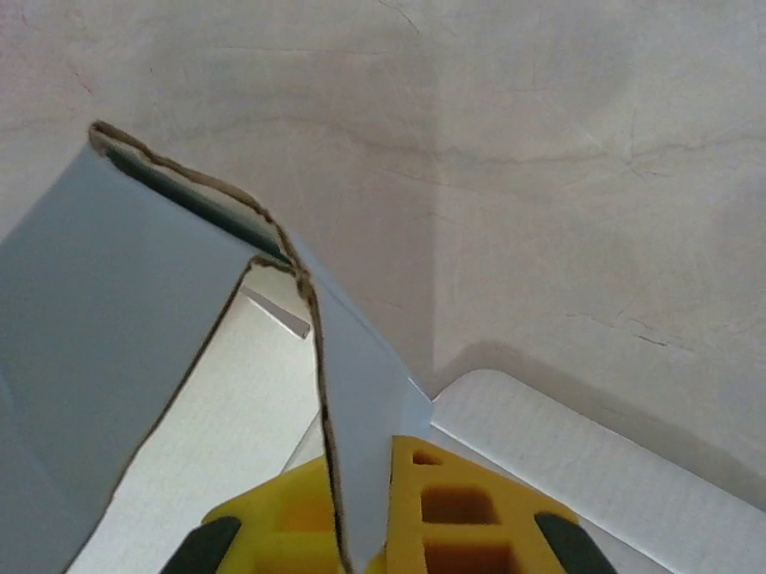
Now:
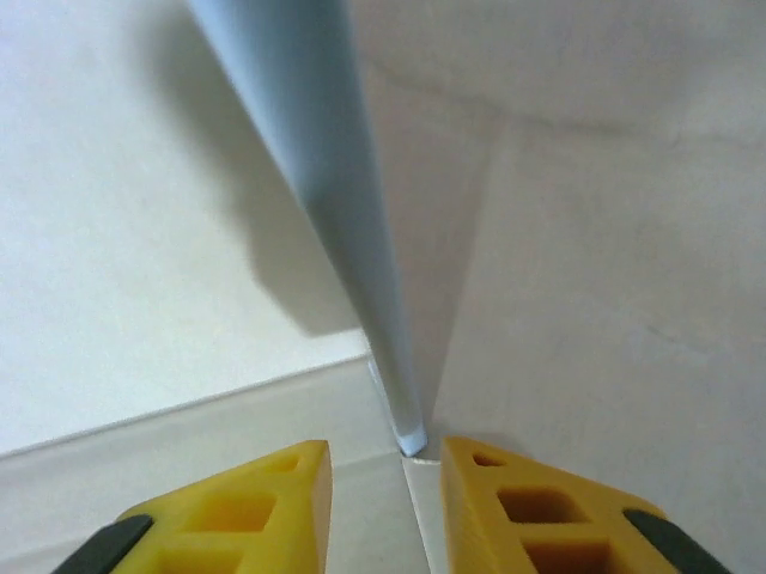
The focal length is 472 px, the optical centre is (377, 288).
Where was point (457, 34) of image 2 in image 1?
[416, 85]
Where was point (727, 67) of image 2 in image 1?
[661, 72]
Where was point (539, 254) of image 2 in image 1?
[535, 288]
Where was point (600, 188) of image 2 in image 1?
[574, 214]
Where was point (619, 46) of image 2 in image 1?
[563, 68]
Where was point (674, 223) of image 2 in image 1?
[644, 234]
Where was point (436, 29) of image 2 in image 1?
[395, 84]
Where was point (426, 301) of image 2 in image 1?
[450, 352]
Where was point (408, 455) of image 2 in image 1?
hidden
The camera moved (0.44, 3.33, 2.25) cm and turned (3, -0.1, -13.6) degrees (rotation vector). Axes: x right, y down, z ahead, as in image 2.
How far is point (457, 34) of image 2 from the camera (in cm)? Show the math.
In image 1: (416, 85)
Lens distortion: small
Without the rotation = (416, 85) rotated by (-3, 0.1, 13.6) degrees = (459, 128)
Shift in y = 128 - 34 = 94 px
Pixels from centre = 128 - 288 = -160 px
Depth = (focal length × move down - pixels from centre × move ahead) / shift = (472 × 3.33 - (-160) × 2.25) / 94 = (1571.76 - (-360)) / 94 = 1931.76 / 94 = 20.6 cm
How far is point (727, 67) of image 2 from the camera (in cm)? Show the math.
In image 1: (661, 72)
Lens distortion: small
Without the rotation = (661, 72) rotated by (-3, 0.1, 13.6) degrees = (696, 172)
Shift in y = 172 - 67 = 105 px
Pixels from centre = 172 - 288 = -116 px
Depth = (focal length × move down - pixels from centre × move ahead) / shift = (472 × 3.33 - (-116) × 2.25) / 105 = (1571.76 - (-261)) / 105 = 1832.76 / 105 = 17.5 cm
